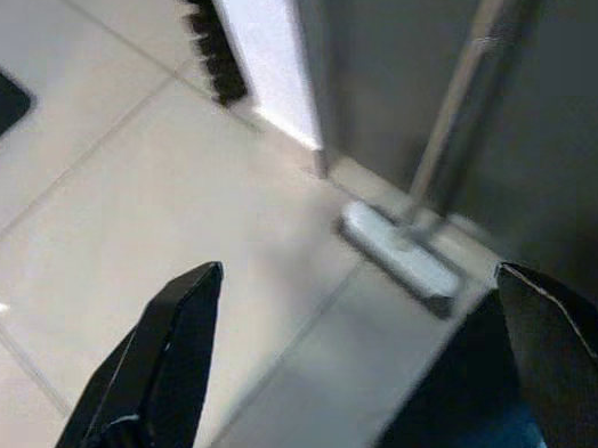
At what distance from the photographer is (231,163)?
0.88 m

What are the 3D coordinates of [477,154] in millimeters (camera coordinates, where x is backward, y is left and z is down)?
(-524, -206, -80)

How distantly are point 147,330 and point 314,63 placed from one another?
52.8 cm

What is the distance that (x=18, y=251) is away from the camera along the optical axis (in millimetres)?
898

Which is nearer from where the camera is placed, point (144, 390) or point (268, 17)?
point (144, 390)

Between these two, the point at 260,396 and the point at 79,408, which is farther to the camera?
the point at 260,396

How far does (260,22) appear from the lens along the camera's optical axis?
1.802 feet

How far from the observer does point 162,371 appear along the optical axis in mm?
75

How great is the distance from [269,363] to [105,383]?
0.69m

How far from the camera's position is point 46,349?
2.688 feet

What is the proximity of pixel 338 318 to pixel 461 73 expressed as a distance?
1.445 ft

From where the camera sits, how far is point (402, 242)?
29.88 inches

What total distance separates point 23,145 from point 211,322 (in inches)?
41.91

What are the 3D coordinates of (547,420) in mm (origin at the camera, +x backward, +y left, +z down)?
(-86, -47, 37)

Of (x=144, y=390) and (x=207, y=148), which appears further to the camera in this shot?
(x=207, y=148)

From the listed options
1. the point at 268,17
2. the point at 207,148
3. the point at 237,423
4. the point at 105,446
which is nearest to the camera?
the point at 105,446

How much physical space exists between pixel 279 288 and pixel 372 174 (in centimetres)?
25.8

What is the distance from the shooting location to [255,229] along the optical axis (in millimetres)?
819

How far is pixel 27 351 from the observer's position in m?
0.82

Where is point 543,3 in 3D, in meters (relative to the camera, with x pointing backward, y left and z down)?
(-0.318, -0.174, -0.157)

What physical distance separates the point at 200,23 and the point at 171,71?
352 mm

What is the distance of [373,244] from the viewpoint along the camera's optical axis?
76.7cm

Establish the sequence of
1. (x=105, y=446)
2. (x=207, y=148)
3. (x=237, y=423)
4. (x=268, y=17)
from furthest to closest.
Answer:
(x=207, y=148) → (x=237, y=423) → (x=268, y=17) → (x=105, y=446)
